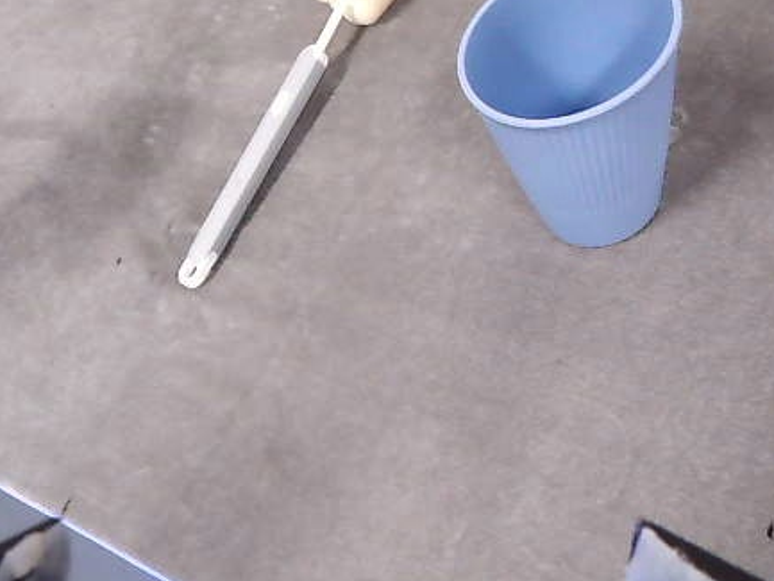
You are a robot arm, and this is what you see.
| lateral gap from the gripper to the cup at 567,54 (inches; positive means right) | 3.7 |
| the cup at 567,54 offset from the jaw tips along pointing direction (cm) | 26.4 |
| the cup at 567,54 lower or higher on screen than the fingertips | higher |
